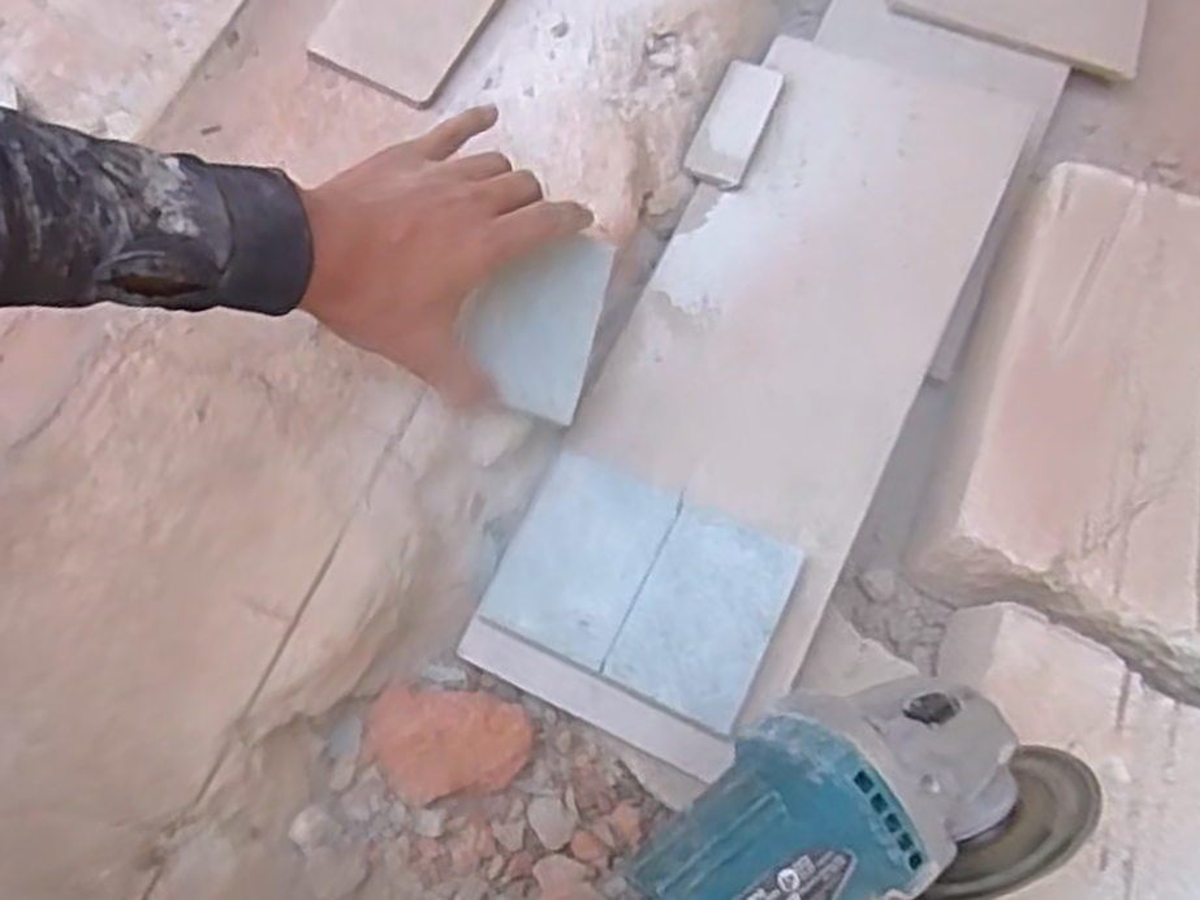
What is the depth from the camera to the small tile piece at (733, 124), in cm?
61.1
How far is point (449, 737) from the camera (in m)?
0.506
